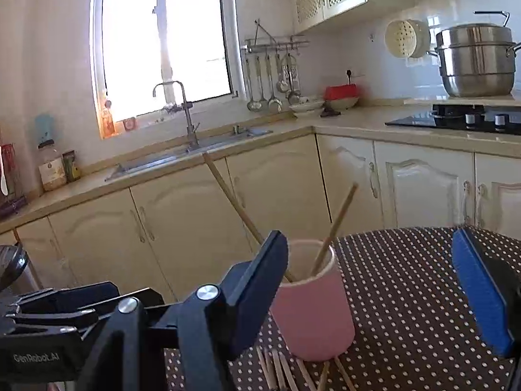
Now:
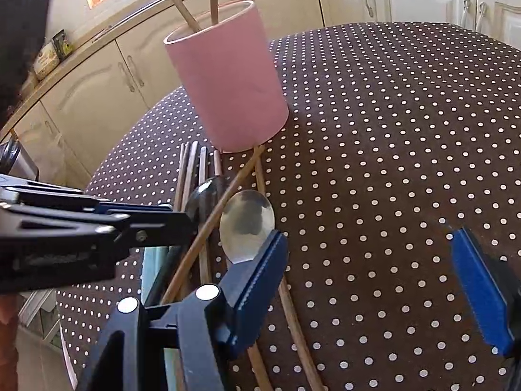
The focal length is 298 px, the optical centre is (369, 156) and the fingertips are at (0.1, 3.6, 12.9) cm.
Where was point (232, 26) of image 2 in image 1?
[325, 278]
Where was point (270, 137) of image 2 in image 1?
[345, 349]
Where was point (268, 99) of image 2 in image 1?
[345, 324]
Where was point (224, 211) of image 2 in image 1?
out of view
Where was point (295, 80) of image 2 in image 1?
[351, 296]
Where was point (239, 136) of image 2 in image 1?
[322, 351]
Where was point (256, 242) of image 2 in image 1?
out of view
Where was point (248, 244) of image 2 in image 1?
out of view
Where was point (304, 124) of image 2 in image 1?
[372, 337]
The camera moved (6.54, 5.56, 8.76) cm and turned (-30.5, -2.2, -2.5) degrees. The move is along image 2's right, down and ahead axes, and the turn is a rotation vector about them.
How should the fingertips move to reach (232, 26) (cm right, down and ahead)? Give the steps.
Match in image 1: (325, 278)
Lens distortion: too large to triangulate
Depth ≈ 17.5 cm
Right of the camera ≈ -9.5 cm
Down from the camera ≈ -9.0 cm
From the fingertips = (right, down, depth) − fingertips = (-9.5, -9.0, 17.5) − (0.1, 3.6, 12.9) = (-9.6, -12.6, 4.6) cm
Between the fingers? no
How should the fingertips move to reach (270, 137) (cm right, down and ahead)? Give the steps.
Match in image 1: (345, 349)
Lens distortion: noticeable, but triangulation still works here
Corrected for the turn = (345, 349) rotated by (30.5, 2.2, 2.5) degrees = (356, 168)
Disparity in x = 356 − 270 = 86 px
Pixels from centre = 356 − 369 = -13 px
Depth = (focal length × move right − pixels from centre × move ahead) ÷ disparity = (298 × 6.54 − (-13) × 8.76) ÷ 86 = (1948.92 − (-113.88)) ÷ 86 = 2062.8 ÷ 86 = 24.0 cm
Right of the camera ≈ -8.4 cm
Down from the camera ≈ -1.6 cm
From the fingertips = (right, down, depth) − fingertips = (-8.4, -1.6, 24.0) − (0.1, 3.6, 12.9) = (-8.5, -5.2, 11.1) cm
Between the fingers? no
